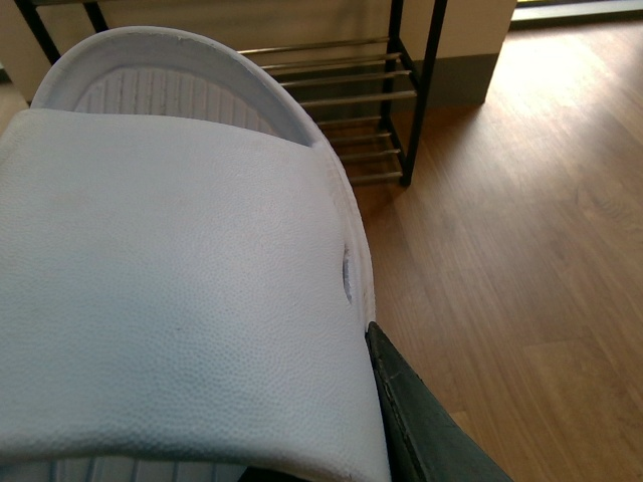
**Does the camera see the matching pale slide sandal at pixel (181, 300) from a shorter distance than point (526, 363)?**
Yep.

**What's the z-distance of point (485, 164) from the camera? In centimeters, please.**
77.6

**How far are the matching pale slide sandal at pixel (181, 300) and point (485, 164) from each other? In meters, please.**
0.811

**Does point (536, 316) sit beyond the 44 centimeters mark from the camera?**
Yep.

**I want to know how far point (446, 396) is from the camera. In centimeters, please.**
50.7

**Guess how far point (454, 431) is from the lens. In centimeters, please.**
6.5

